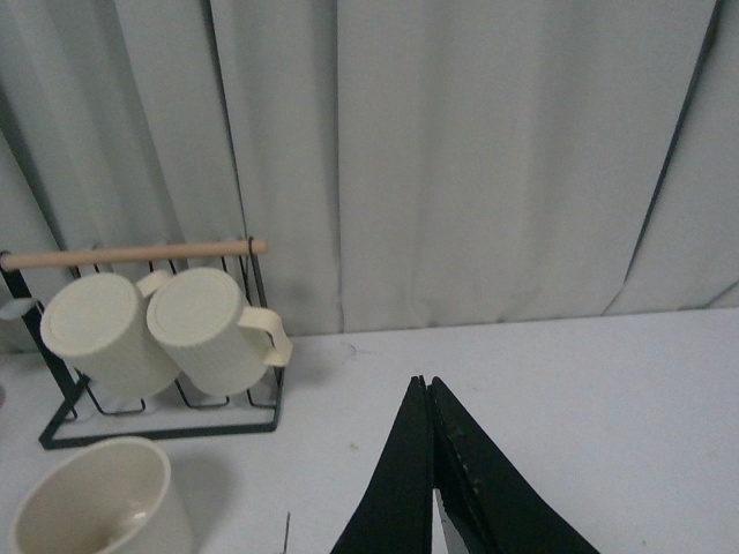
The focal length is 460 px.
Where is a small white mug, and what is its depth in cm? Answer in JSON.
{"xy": [94, 322], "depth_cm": 35.2}
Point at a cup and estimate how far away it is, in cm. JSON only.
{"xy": [111, 501], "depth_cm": 35.1}
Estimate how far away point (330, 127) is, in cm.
42.0
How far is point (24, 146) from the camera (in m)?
0.427
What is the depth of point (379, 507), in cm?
6.4
